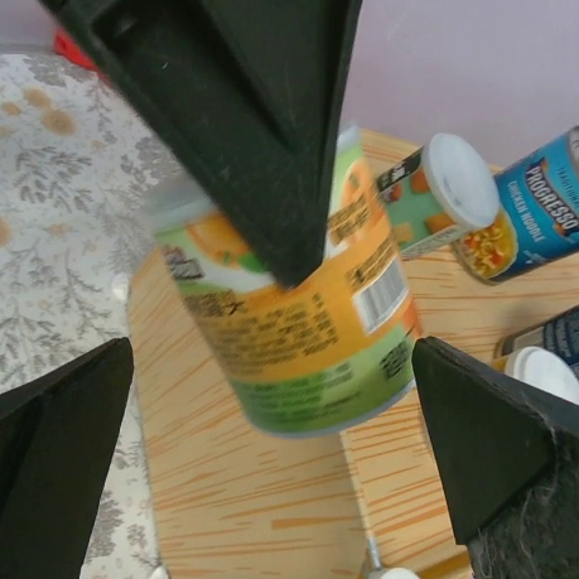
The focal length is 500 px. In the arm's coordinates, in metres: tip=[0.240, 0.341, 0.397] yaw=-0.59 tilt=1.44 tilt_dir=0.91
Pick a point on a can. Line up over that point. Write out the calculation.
Can: pixel (569, 199)
Going straight down, the gripper lands at: (273, 343)
Error right in the picture ≈ 0.230 m
Error up in the picture ≈ 0.159 m
Picture right, in the arm's axes = (cos(yaw), sin(yaw)) = (cos(-0.59), sin(-0.59)) = (0.831, -0.556)
Picture up, in the arm's axes = (-sin(yaw), cos(yaw)) = (0.556, 0.831)
Move = error right × picture right + error up × picture up = 0.230 × (0.831, -0.556) + 0.159 × (0.556, 0.831) = (0.280, 0.004) m
Goal = tip + move = (0.240, 0.341) + (0.280, 0.004) = (0.520, 0.345) m
Length of the move = √(0.280² + 0.004²) = 0.280 m
Lined up already (within 0.02 m)? 0.280 ≥ 0.02, so no
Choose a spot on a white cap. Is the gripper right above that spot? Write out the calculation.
White cap: pixel (539, 367)
Going straight down, the gripper lands at: (273, 343)
Error right in the picture ≈ 0.190 m
Error up in the picture ≈ 0.042 m (as if seen from straight overhead; perspective puts the point's pixel below the landing spot)
Picture right, in the arm's axes = (cos(yaw), sin(yaw)) = (cos(-0.59), sin(-0.59)) = (0.831, -0.556)
Picture up, in the arm's axes = (-sin(yaw), cos(yaw)) = (0.556, 0.831)
Move = error right × picture right + error up × picture up = 0.190 × (0.831, -0.556) + 0.042 × (0.556, 0.831) = (0.181, -0.071) m
Goal = tip + move = (0.240, 0.341) + (0.181, -0.071) = (0.421, 0.270) m
Length of the move = √(0.181² + (-0.071)²) = 0.194 m
Lined up (within 0.02 m)? 0.194 ≥ 0.02, so no
